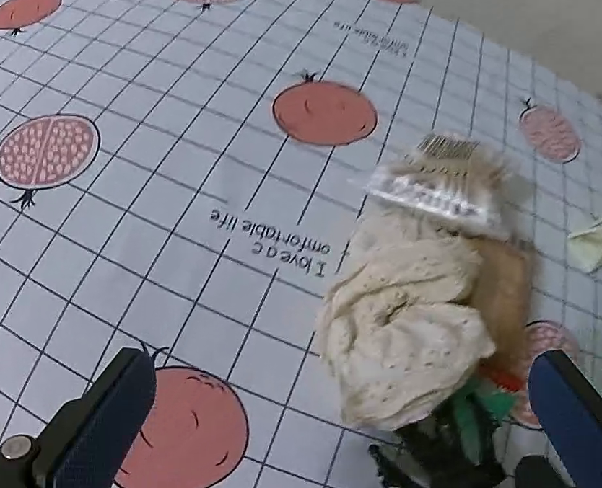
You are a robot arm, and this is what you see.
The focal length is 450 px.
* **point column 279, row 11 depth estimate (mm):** 338
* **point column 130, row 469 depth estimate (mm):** 168
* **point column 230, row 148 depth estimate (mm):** 260
